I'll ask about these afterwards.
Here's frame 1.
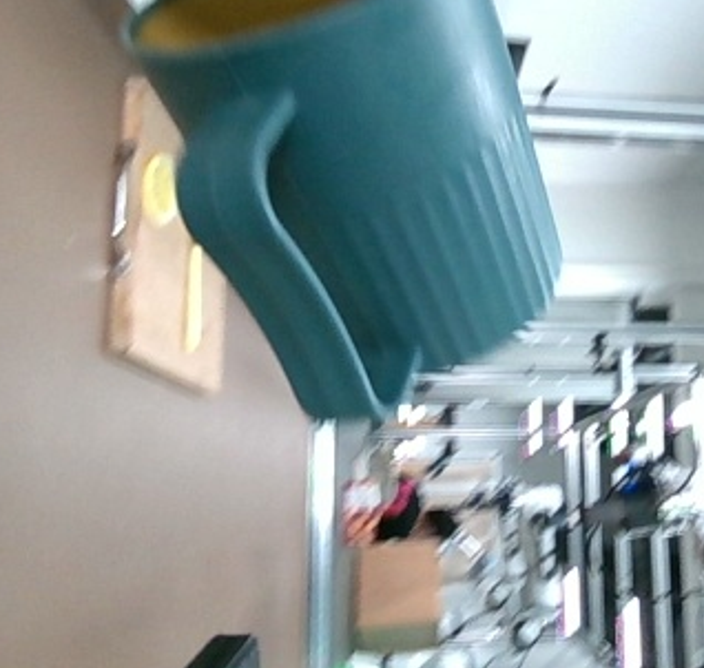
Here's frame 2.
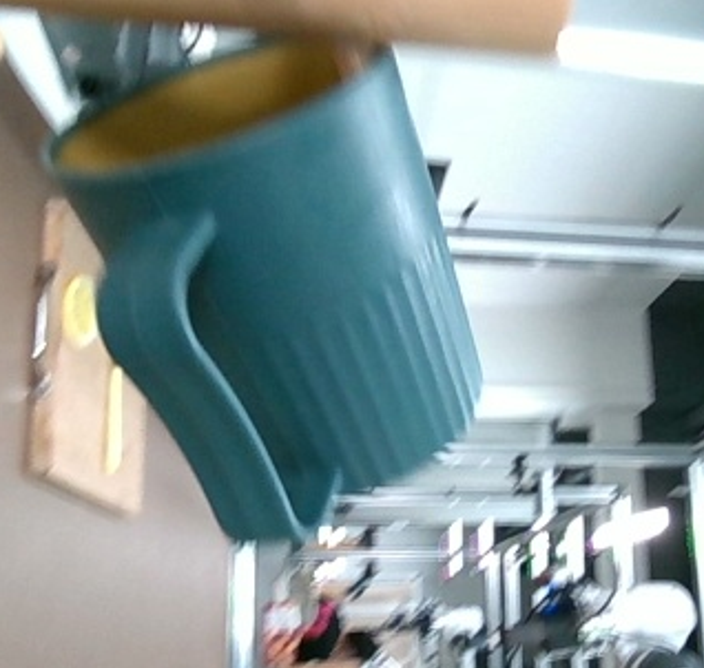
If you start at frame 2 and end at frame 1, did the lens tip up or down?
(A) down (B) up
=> A
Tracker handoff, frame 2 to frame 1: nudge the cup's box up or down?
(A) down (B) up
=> B
